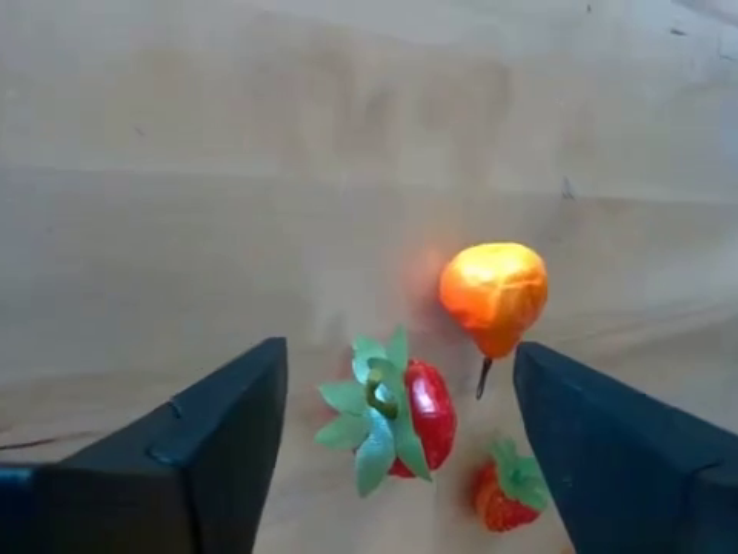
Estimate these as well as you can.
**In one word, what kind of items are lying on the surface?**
Fruit

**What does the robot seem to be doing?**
The gripper seems to be reaching toward small fruit-like objects on a wooden surface, perhaps to pick one up.

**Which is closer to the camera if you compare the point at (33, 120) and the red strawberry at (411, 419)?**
point at (33, 120)

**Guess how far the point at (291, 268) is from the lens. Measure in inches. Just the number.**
5.5

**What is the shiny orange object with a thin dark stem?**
It looks like a small artificial pear-shaped fruit.

